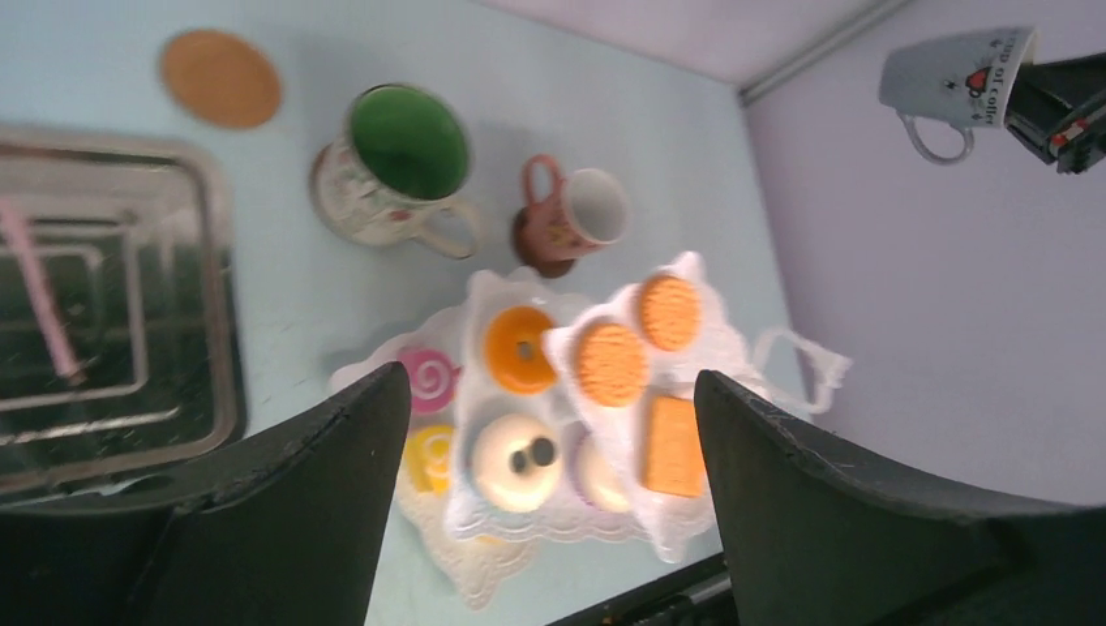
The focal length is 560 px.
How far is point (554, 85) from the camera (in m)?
0.721
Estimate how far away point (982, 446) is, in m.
0.739
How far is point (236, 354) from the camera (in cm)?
44.6
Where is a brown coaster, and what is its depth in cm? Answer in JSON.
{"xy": [221, 77], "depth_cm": 48.6}
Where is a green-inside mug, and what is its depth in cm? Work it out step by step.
Location: (393, 166)
Opposite edges: (391, 242), (414, 87)
Span in pixels = √((414 - 391)² + (242 - 87)²) = 157 px
Real span ≈ 13.3 cm
Distance = focal length × real span / span in pixels = 560 × 13.3 / 157 = 47.4 cm
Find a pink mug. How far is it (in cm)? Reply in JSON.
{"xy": [574, 224], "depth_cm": 53.8}
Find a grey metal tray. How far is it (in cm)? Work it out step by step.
Location: (124, 198)
Opposite edges: (122, 138), (122, 476)
Span in pixels = 476 - 138 = 338 px
Real span ≈ 25.8 cm
Distance = focal length × real span / span in pixels = 560 × 25.8 / 338 = 42.7 cm
